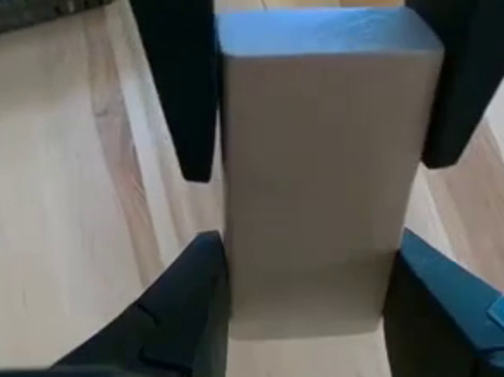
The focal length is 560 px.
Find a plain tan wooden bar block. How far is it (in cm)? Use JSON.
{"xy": [332, 66], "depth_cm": 7.6}
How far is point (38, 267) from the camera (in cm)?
24.4
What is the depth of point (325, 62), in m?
0.075
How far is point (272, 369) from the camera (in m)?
0.241
